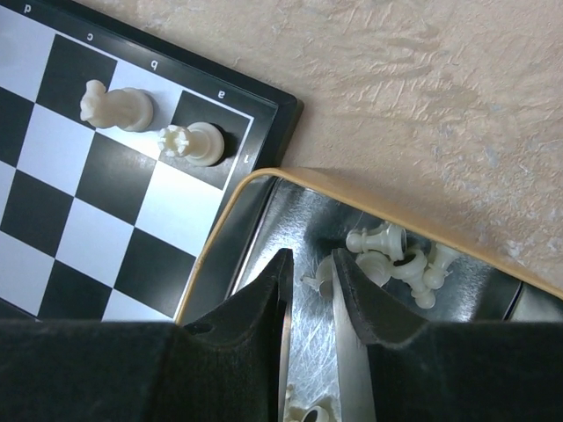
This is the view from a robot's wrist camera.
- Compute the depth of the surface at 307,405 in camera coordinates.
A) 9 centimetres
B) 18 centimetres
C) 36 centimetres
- B
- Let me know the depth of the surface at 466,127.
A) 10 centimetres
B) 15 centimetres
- B
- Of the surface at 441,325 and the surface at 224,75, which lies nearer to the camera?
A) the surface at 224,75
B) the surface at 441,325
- B
